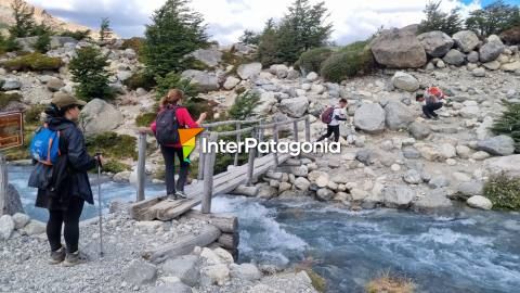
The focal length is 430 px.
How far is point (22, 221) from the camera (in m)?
6.236
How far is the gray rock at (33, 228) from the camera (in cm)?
618.4
